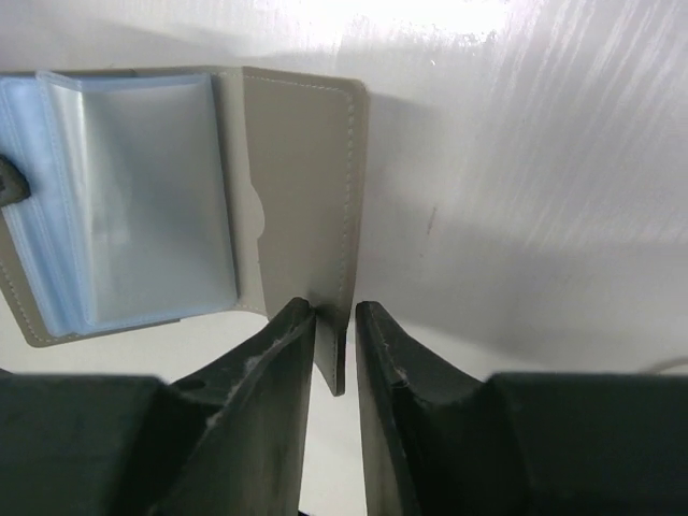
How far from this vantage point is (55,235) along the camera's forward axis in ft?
0.46

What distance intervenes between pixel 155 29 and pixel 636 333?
214mm

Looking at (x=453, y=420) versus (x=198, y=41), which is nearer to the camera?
(x=453, y=420)

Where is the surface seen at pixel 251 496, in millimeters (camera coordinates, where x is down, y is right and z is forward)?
(36, -14, 65)

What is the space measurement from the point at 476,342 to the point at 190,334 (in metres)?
0.14

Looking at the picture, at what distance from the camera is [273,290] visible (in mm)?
166

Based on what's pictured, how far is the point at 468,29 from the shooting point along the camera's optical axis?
136 millimetres

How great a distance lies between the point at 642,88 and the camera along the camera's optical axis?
5.17 inches

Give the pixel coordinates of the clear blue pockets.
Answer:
[140,215]

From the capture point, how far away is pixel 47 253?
143mm

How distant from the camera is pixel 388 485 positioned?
0.07 meters

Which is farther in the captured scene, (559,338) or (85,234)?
(559,338)

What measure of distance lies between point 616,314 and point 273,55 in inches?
6.25

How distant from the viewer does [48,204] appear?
0.444 feet

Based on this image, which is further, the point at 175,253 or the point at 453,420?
the point at 175,253

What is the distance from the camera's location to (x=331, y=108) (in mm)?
113

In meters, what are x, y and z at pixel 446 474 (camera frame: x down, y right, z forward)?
(0.023, 0.011, 0.046)

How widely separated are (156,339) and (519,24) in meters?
0.21
